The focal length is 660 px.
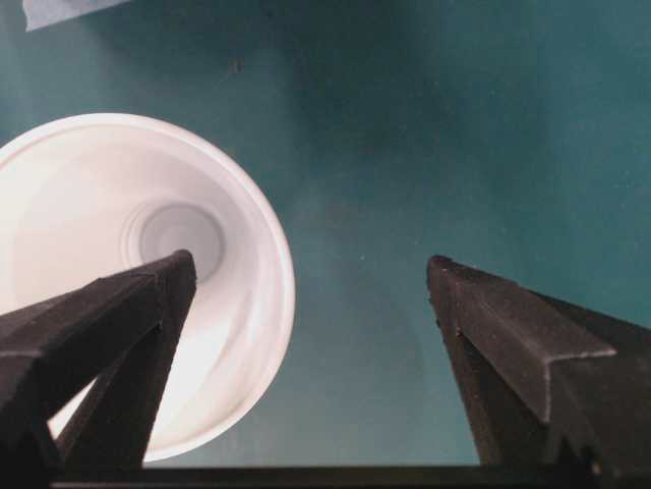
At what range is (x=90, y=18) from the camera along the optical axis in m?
0.212

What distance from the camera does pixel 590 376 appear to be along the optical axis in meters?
0.082

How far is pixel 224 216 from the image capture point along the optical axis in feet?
0.714

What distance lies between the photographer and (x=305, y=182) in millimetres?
224

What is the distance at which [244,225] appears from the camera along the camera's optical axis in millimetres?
197

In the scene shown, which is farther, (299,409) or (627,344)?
(299,409)

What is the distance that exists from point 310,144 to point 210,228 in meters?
0.044

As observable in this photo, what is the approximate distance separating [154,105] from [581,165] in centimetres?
14.6

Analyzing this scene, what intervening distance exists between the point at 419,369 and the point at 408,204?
0.059 metres

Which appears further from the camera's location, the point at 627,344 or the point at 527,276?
the point at 527,276

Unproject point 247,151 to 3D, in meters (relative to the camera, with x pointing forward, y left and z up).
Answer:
(0.221, 0.025, 0.034)

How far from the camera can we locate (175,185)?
20.6 cm

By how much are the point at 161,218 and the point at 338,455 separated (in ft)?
0.346

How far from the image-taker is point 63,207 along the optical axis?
0.595 feet

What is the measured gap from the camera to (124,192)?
0.652 feet

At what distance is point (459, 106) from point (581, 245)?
0.065m

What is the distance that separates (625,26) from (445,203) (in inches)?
3.29

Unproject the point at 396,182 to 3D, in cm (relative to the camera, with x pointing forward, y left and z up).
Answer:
(22.6, -2.6, 2.4)

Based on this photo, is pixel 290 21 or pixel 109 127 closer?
pixel 109 127

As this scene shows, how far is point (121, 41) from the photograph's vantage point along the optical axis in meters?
0.213

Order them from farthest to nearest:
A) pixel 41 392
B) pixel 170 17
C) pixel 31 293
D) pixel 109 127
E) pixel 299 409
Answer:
pixel 299 409
pixel 170 17
pixel 31 293
pixel 109 127
pixel 41 392

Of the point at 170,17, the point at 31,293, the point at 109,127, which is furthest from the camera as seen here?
the point at 170,17

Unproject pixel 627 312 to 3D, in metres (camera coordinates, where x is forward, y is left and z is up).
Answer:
(0.238, -0.110, -0.021)
